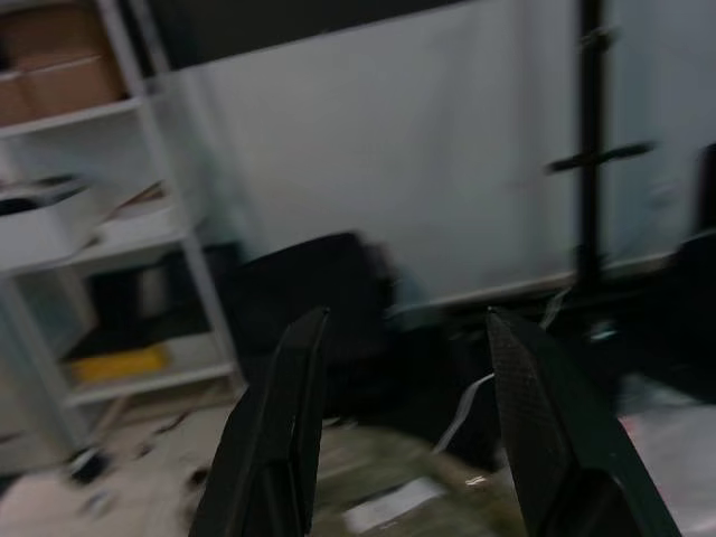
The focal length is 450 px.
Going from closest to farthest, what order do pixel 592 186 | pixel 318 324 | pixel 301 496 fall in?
pixel 301 496 → pixel 318 324 → pixel 592 186

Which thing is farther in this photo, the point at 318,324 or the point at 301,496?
the point at 318,324

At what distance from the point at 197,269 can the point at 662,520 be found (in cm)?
117.9

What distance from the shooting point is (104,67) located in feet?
3.46

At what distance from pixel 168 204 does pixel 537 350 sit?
3.854ft

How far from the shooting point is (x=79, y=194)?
120.3 centimetres

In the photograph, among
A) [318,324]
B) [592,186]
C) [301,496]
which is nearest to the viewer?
[301,496]

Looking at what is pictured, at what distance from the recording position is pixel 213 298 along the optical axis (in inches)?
46.27

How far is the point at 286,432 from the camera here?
0.230ft

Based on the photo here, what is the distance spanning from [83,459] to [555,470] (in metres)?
1.47

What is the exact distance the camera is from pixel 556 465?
0.240 feet

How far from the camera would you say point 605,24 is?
3.559ft

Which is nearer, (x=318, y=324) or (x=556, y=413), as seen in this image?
(x=556, y=413)

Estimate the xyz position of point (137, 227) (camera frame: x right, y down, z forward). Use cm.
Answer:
(-55.7, -9.0, 111.7)

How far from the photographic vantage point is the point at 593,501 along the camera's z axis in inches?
2.79

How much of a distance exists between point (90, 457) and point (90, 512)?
0.15 m

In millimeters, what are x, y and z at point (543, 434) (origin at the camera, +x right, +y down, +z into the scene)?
(32, 30, 78)

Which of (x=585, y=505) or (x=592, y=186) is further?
(x=592, y=186)

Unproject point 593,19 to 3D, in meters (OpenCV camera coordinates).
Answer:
(0.557, -0.584, 1.067)

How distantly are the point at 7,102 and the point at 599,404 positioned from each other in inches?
54.27

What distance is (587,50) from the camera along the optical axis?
1096mm

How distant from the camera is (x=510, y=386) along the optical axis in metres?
0.09
